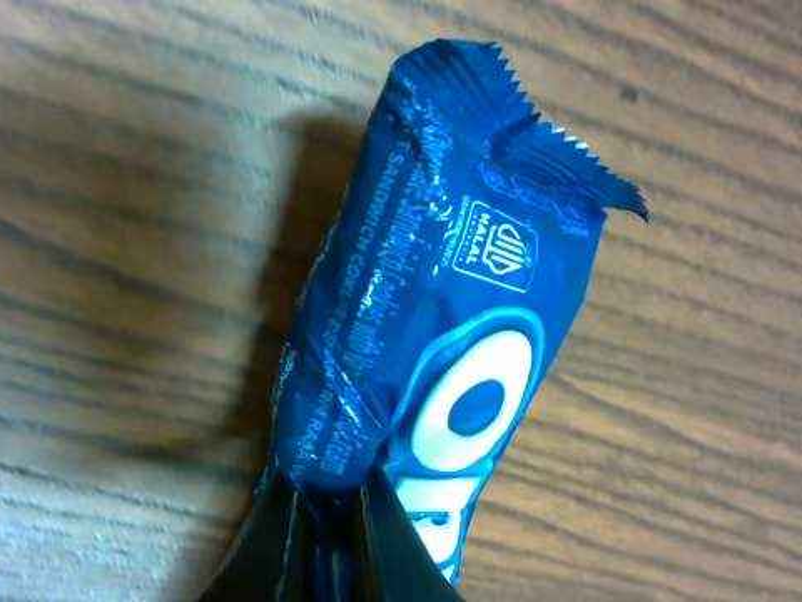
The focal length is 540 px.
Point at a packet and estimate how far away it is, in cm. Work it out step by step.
Position in the image: (441, 298)
Endpoints: (353, 489), (534, 112)
Span in the image = sqrt((534 - 353)^2 + (489 - 112)^2) = 418 px
Real span ≈ 6.4 cm
Depth = focal length * real span / span in the image = 540 * 6.4 / 418 = 8.3 cm
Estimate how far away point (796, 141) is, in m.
0.143
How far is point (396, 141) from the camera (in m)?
0.077
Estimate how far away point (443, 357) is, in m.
0.085
